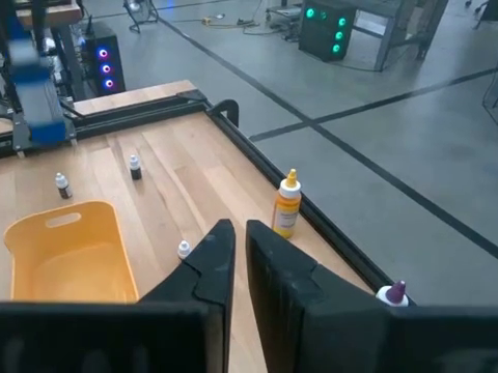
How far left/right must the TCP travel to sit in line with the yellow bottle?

Roughly 10.4 centimetres right for the yellow bottle.

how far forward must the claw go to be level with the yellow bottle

33.6 centimetres from the fingertips.

